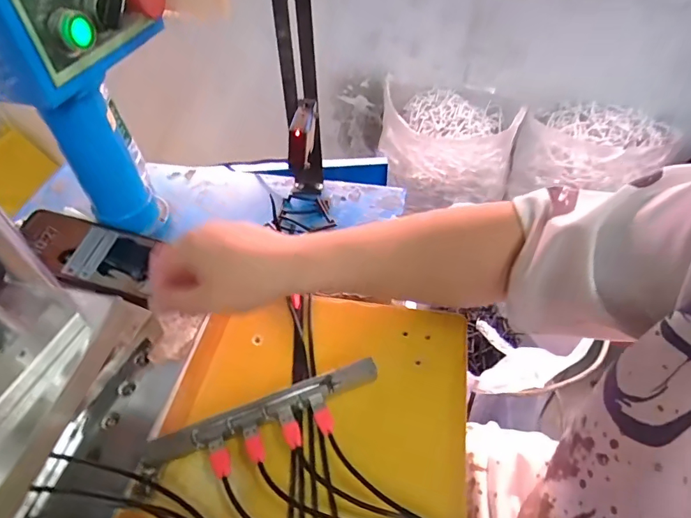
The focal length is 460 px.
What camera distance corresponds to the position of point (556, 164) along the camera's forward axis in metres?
1.028

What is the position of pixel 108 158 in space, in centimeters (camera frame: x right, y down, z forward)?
(-24.6, -10.4, 47.5)

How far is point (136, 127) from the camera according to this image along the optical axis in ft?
3.334

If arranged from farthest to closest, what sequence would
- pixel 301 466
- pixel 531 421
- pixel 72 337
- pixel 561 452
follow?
pixel 531 421 → pixel 561 452 → pixel 301 466 → pixel 72 337

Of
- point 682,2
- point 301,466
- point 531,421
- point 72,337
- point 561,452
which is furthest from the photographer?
point 682,2

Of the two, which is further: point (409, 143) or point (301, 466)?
point (409, 143)

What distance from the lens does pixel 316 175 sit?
0.579 meters

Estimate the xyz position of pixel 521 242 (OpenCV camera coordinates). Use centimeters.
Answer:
(15.0, -1.5, 38.7)

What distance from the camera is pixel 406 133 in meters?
1.026

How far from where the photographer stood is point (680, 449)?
0.287 metres

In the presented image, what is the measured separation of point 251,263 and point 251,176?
283 mm

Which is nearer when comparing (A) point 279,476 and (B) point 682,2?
(A) point 279,476

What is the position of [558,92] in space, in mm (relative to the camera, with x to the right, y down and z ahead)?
(553, -434, 1179)

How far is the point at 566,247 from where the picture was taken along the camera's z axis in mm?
348

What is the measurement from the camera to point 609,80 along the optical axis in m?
1.142

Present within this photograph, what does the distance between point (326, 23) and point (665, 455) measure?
1249 mm

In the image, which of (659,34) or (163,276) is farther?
(659,34)

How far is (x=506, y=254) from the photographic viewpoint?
0.394m

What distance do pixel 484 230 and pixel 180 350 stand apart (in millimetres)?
303

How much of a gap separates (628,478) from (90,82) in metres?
0.553

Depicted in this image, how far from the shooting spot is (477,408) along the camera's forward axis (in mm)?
819

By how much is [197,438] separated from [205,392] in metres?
0.054

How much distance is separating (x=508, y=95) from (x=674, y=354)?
1.032 meters
